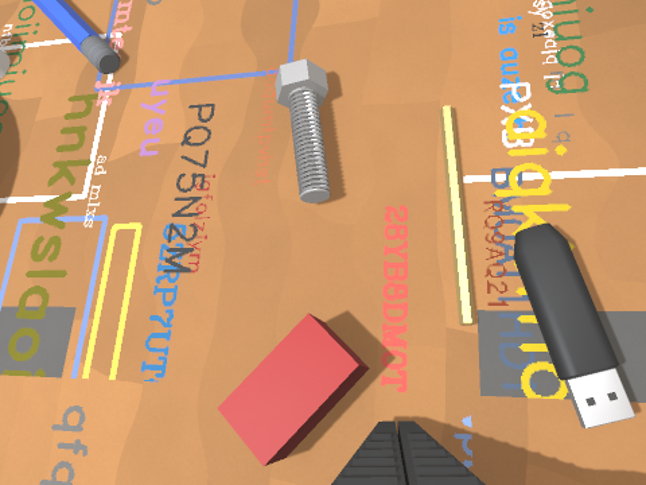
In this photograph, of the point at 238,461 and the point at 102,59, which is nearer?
the point at 238,461

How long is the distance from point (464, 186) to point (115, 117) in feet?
0.443

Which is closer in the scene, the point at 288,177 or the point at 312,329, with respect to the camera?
the point at 312,329

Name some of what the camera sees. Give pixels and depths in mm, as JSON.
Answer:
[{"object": "bolt", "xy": [307, 135], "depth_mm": 154}, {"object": "block", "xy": [292, 390], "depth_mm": 125}, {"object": "USB stick", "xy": [571, 326], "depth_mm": 120}]

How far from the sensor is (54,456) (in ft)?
0.512

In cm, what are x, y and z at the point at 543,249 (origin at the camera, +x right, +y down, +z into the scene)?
(5.9, 0.2, 12.7)

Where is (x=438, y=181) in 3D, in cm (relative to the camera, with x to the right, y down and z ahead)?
(3.6, -1.9, 15.1)

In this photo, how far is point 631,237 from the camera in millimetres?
131

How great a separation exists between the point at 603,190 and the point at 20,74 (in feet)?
0.751

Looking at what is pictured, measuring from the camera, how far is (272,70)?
0.590 ft

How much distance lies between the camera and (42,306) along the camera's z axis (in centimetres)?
17.4

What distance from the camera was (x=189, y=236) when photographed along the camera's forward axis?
0.167 meters

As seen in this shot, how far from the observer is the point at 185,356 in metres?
0.155

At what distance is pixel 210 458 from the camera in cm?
14.3

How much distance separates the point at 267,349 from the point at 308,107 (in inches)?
3.08

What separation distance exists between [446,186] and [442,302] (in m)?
0.037

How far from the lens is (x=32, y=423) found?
0.161 m
